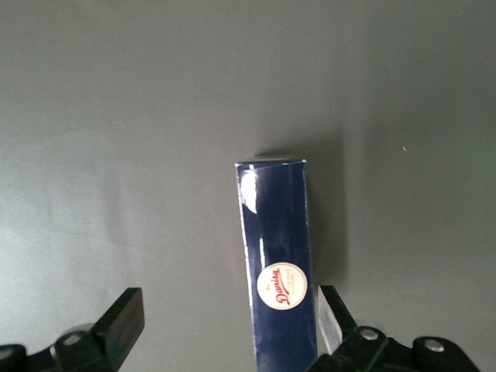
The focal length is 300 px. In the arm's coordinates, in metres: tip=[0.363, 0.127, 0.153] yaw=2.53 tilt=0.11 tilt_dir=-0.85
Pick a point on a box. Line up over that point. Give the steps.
Box: pixel (279, 256)
Where the gripper would land: (253, 220)
Error right in the picture ≈ 0.028 m
Error up in the picture ≈ 0.009 m (as if seen from straight overhead; perspective puts the point's pixel below the landing spot)
Picture right, in the arm's axes = (cos(yaw), sin(yaw)) = (cos(2.53), sin(2.53)) = (-0.819, 0.574)
Picture up, in the arm's axes = (-sin(yaw), cos(yaw)) = (-0.574, -0.819)
Move = error right × picture right + error up × picture up = 0.028 × (-0.819, 0.574) + 0.009 × (-0.574, -0.819) = (-0.028, 0.009) m
New position = tip + move = (0.363, 0.127) + (-0.028, 0.009) = (0.335, 0.136) m
Distance to move = √((-0.028)² + 0.009²) = 0.029 m
Lined up before the move (within 0.02 m)? 0.029 ≥ 0.02, so no
